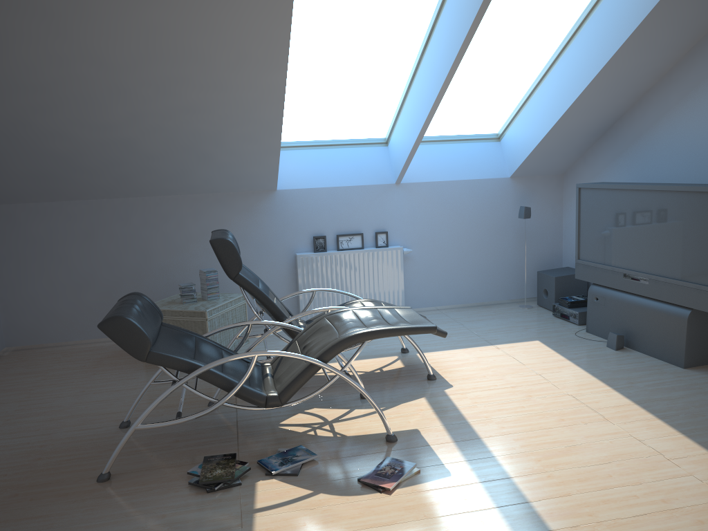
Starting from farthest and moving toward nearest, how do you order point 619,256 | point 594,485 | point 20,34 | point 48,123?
point 619,256 > point 48,123 > point 20,34 > point 594,485

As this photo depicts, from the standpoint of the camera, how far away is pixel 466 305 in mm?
7297

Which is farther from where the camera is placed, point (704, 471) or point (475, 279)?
point (475, 279)

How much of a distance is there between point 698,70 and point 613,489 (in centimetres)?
372

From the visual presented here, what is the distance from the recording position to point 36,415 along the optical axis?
4565mm

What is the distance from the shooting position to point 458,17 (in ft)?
15.5

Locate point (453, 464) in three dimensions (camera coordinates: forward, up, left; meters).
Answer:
(3.52, -1.15, -0.57)

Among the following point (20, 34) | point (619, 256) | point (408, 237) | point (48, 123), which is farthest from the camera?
point (408, 237)

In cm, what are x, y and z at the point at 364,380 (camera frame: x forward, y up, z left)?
(497, -93, -8)

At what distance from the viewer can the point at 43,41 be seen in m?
4.07

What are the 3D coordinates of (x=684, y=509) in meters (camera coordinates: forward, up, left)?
(2.97, -1.19, -1.60)

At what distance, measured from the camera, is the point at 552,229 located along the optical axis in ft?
24.2

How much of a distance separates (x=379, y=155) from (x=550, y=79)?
199 centimetres

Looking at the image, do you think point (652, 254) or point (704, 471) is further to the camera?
point (652, 254)

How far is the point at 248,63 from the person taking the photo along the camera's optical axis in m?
4.58

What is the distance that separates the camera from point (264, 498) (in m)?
3.26

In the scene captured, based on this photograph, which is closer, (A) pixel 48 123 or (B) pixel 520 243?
(A) pixel 48 123

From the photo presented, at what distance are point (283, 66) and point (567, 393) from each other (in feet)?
10.6

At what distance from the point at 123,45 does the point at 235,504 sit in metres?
3.10

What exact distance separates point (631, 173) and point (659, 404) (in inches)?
107

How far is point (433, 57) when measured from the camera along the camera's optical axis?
5.35 m

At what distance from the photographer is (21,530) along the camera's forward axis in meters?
3.07

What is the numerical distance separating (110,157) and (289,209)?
192cm
